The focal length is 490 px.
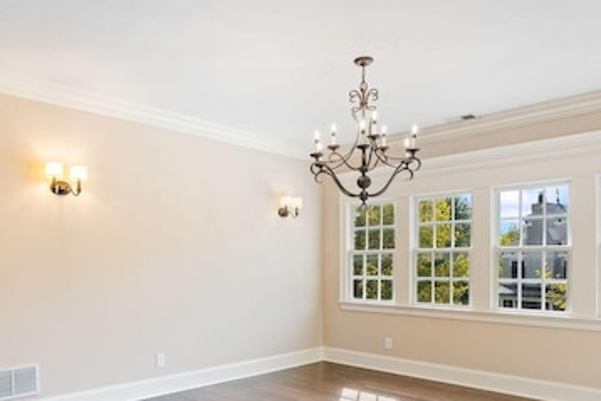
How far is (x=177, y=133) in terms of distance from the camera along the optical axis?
5172 mm

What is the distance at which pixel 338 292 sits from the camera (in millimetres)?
6542

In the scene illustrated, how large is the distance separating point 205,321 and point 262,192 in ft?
5.69

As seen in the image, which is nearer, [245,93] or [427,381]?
[245,93]

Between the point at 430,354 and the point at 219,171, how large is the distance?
315cm

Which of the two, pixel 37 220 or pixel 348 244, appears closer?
pixel 37 220

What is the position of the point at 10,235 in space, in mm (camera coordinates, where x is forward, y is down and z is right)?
(3847, 289, -2383)

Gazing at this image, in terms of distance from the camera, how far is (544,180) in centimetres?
514

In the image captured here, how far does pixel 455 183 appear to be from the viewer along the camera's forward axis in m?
5.69

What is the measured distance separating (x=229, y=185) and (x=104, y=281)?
6.05 feet

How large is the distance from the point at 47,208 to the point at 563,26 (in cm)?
404

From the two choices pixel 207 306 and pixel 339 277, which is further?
pixel 339 277

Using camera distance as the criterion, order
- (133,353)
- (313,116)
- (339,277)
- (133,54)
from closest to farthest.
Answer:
(133,54), (133,353), (313,116), (339,277)

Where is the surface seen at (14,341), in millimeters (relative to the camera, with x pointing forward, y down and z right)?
(3746, 1154, -2357)

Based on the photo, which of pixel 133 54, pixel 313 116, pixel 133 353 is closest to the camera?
pixel 133 54

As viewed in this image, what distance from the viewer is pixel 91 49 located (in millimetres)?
3558

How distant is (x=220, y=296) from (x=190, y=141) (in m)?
1.71

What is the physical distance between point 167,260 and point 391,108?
8.85 feet

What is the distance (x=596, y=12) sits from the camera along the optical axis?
3368mm

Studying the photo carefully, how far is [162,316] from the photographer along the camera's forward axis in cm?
480

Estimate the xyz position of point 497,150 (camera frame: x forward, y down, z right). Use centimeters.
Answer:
(540, -48, 199)

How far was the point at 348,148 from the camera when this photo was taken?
6.49m

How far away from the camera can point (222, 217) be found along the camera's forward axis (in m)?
5.53
